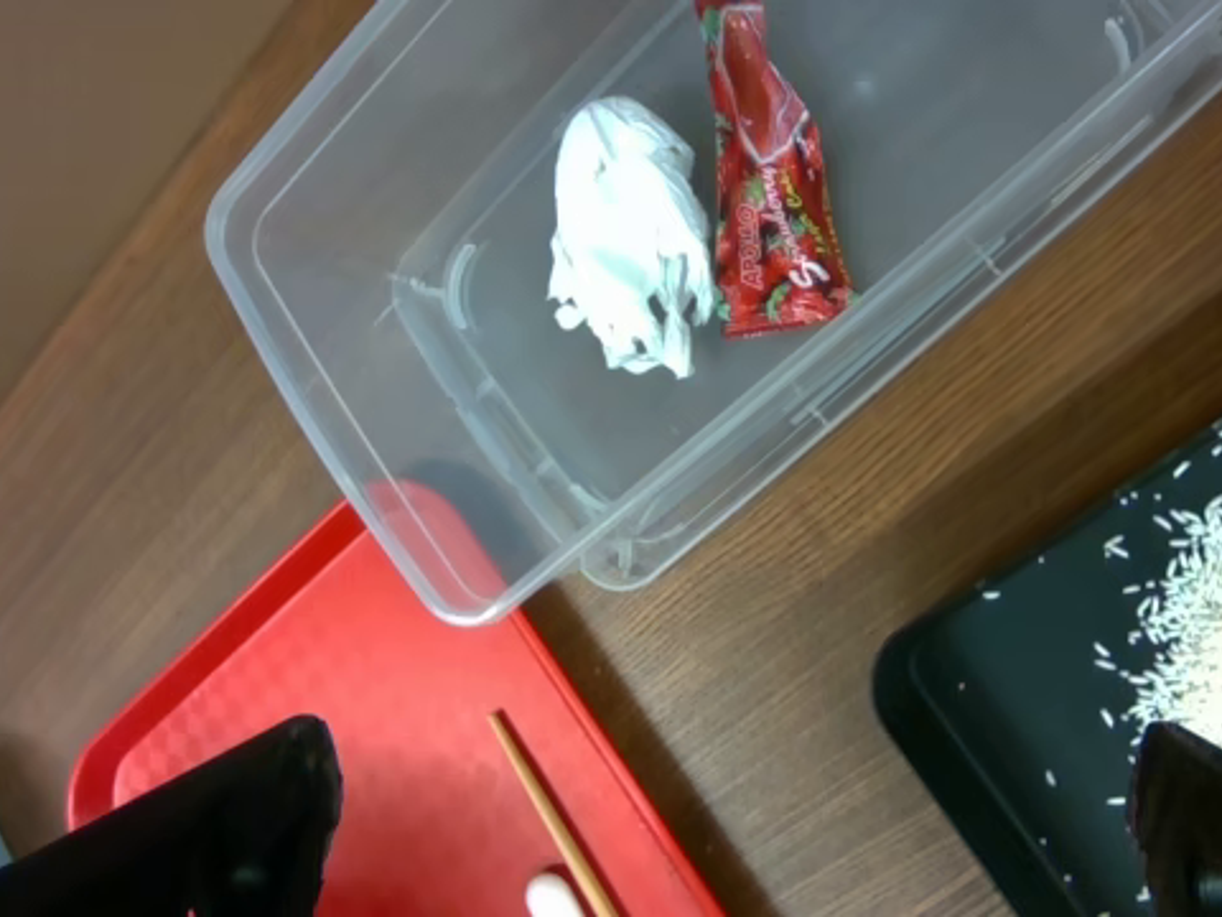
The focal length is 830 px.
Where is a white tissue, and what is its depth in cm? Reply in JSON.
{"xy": [630, 233], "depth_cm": 31.9}
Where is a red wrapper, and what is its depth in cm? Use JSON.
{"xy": [782, 276], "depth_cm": 31.1}
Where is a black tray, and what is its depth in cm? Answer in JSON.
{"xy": [991, 686], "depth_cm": 30.5}
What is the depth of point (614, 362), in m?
0.34
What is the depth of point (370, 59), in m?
0.28
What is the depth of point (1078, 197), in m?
0.30
